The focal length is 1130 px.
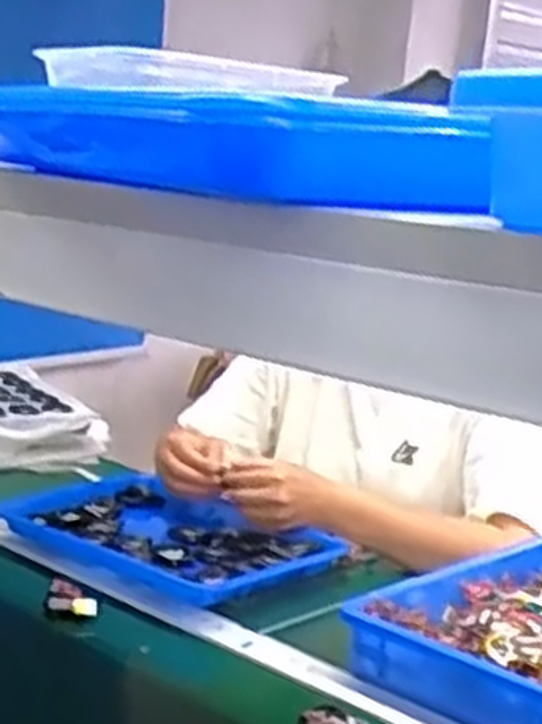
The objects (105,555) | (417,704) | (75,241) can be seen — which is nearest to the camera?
(75,241)

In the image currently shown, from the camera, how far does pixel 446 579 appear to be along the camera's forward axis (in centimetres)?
107.0

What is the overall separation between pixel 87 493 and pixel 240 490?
0.212m

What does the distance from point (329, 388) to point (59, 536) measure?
39.3cm

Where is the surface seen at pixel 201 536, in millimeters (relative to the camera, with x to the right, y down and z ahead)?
(-73, 183, 1168)

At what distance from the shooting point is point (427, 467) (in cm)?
128.3

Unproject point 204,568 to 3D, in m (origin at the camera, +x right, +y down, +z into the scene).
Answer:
(-0.064, 0.200, 1.076)

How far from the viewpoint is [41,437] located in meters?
1.409

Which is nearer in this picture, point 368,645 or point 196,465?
point 368,645

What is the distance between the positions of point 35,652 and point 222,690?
0.772m

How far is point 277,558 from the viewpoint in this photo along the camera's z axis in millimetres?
1104

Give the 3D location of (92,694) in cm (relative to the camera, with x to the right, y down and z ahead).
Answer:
(-30.4, 56.7, 186.7)

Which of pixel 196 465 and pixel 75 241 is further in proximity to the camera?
pixel 196 465

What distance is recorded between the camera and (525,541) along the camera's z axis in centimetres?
116.9

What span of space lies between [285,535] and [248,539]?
38 mm

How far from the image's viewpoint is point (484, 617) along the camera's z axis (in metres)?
1.001

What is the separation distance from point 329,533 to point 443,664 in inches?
11.82

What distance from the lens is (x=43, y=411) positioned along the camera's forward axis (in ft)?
4.590

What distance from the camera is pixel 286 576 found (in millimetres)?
1080

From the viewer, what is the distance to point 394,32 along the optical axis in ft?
9.262

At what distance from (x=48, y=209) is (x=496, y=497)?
0.801m

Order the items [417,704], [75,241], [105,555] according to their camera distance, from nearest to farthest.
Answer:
1. [75,241]
2. [417,704]
3. [105,555]
